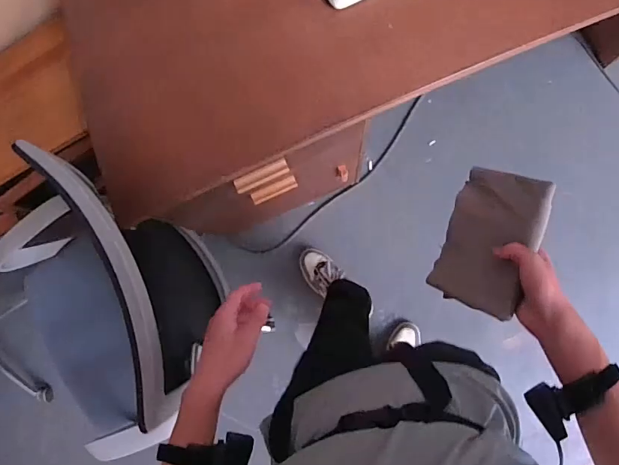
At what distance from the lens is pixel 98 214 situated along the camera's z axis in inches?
21.65

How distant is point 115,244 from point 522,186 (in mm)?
513

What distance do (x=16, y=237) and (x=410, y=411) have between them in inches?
36.03

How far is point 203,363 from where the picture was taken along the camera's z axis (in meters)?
0.488

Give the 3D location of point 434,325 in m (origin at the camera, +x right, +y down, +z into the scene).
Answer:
(0.389, 0.294, 1.388)

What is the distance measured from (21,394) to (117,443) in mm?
948

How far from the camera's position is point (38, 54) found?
106.8 cm

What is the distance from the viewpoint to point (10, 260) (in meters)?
0.919

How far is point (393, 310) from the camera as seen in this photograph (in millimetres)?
1415

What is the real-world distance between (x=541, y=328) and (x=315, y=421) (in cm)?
27.2

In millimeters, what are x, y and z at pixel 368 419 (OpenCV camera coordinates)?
(61, 196, 450)

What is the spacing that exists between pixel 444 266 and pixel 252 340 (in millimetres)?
260

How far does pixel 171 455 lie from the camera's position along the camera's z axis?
446 millimetres

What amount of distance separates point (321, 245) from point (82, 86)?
0.896 metres

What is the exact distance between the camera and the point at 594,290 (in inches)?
50.93

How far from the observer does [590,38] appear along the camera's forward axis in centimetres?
140.3

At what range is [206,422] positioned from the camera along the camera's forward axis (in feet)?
1.529

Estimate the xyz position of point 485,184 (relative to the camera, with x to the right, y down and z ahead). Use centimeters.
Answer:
(22.9, -6.0, 56.8)
